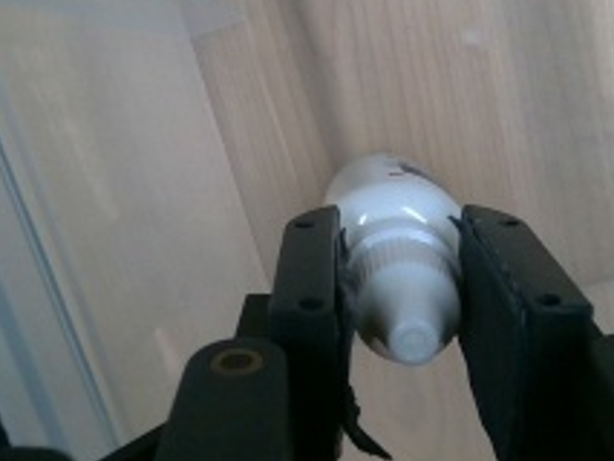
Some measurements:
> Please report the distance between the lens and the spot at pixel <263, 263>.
Approximately 172 millimetres
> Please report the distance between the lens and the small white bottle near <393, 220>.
Approximately 104 millimetres
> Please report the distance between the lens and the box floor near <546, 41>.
Approximately 150 millimetres
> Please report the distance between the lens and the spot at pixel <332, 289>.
Approximately 80 millimetres
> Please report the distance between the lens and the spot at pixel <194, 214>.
Approximately 170 millimetres
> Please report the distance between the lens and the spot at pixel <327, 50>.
Approximately 156 millimetres
